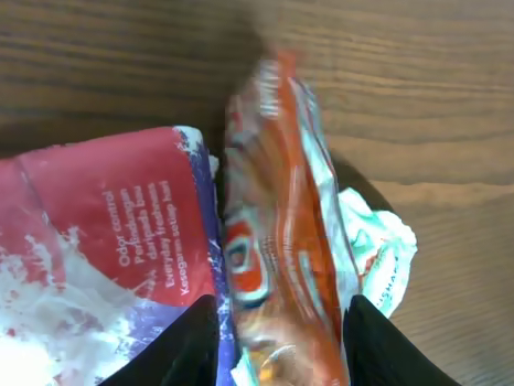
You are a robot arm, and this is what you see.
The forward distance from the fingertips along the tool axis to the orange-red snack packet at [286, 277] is 2.0 cm.
